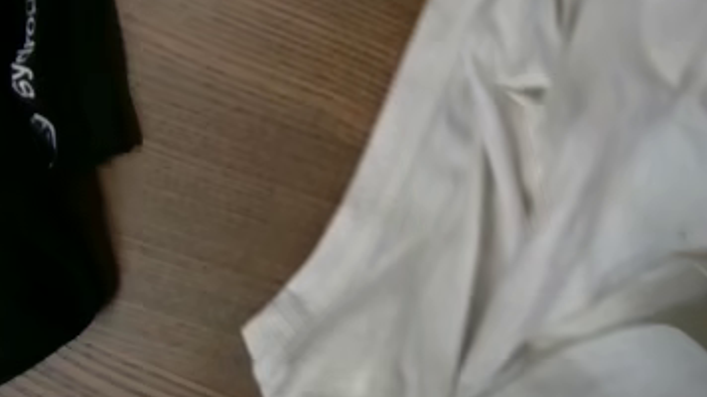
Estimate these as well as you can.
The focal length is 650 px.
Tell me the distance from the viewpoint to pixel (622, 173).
221mm
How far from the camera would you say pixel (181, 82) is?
245mm
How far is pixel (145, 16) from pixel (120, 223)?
80mm
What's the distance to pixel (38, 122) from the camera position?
238mm
